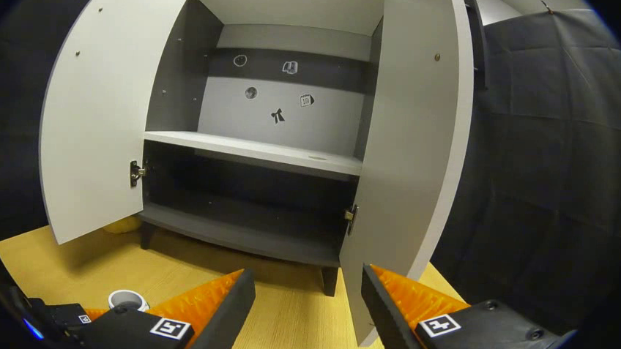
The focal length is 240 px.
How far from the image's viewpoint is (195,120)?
628 millimetres

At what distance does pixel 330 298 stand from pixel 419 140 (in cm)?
46.2

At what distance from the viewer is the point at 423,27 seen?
7.14 inches

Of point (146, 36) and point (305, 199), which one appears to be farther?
point (305, 199)

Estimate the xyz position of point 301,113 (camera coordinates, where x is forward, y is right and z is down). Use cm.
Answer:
(63.4, -2.5, -19.3)

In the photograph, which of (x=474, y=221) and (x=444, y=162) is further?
(x=474, y=221)

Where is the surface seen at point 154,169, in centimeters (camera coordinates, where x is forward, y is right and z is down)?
(48.8, -38.6, -1.1)

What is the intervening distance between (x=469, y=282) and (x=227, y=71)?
4.397 ft

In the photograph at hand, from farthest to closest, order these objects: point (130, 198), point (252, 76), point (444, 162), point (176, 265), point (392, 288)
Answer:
point (252, 76) → point (176, 265) → point (130, 198) → point (444, 162) → point (392, 288)

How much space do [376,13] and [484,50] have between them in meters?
0.853

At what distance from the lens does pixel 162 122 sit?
477mm

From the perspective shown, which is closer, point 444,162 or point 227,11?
point 444,162

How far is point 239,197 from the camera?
27.45 inches

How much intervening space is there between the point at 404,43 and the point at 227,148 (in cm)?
35.5

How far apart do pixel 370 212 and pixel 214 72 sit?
25.21 inches

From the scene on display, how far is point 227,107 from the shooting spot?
63.7 centimetres

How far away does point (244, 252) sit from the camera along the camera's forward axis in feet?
1.973

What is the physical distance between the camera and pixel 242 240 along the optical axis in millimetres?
475

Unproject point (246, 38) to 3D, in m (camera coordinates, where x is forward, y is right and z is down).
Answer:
(0.591, -0.197, -0.479)

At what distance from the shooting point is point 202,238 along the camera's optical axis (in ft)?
1.491

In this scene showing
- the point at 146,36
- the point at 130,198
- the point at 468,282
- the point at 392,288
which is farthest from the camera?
the point at 468,282

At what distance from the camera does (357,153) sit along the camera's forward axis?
606 millimetres

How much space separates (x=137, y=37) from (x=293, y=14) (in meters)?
0.426
